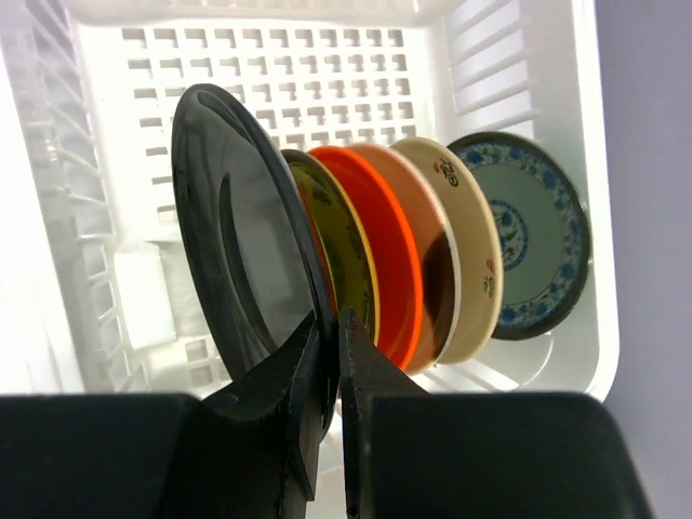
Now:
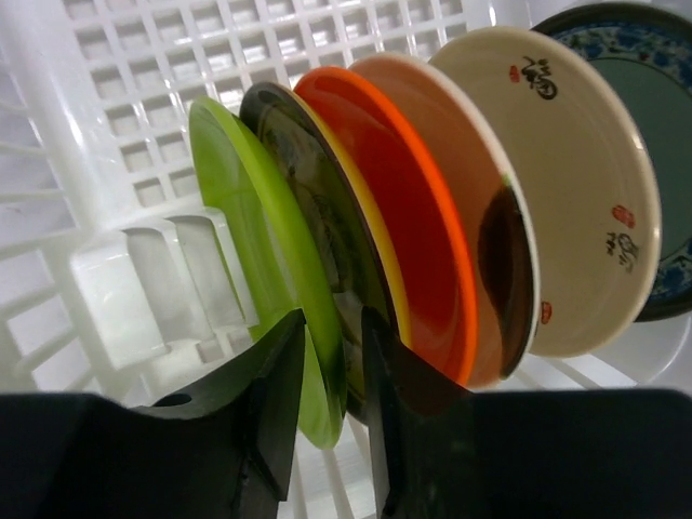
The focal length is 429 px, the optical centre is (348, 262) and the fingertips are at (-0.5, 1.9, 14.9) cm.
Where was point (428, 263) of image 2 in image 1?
[394, 275]
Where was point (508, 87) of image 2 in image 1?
[433, 174]
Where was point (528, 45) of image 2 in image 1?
[441, 152]
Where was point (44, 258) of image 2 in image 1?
[104, 253]
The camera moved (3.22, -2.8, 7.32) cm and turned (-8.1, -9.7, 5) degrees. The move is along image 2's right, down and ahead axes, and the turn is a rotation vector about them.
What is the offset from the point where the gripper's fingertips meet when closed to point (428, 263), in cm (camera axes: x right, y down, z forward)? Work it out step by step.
Match in image 1: (394, 275)
Lens distortion: small
With the camera's turn undone = (394, 275) rotated by (8.1, 9.7, -5) degrees = (468, 206)
Parallax in y = 206 - 263 = -57 px
Pixels from centre = 206 - 262 = -56 px
Depth = (focal length * move down - pixels from centre * move ahead) / parallax = (429 * (-2.8) - (-56) * 7.32) / (-57) = (-1201.2 - (-409.92)) / (-57) = -791.28 / (-57) = 13.9 cm
Right of the camera = (x - centre x) * depth / focal length = (428 - 348) * 13.9 / 429 = 2.6 cm
Down from the camera = (y - centre y) * depth / focal length = (263 - 262) * 13.9 / 429 = 0.0 cm
From the fingertips = (right, down, depth) - fingertips = (2.6, 0.0, 13.9) - (-0.5, 1.9, 14.9) = (3.1, -1.9, -1.0) cm
Between the fingers? no
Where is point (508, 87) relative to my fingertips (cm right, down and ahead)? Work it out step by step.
Match in image 1: (433, 174)
Lens distortion: small
With the camera's turn undone = (433, 174) rotated by (8.1, 9.7, -5) degrees = (506, 91)
Parallax in y = 91 - 87 = 4 px, too small to triangulate
Depth by eye ~ 17.9 cm
Right of the camera ~ 6.8 cm
Down from the camera ~ -7.4 cm
From the fingertips = (right, down, depth) - fingertips = (6.8, -7.4, 17.9) - (-0.5, 1.9, 14.9) = (7.3, -9.3, 3.0) cm
Between the fingers? no
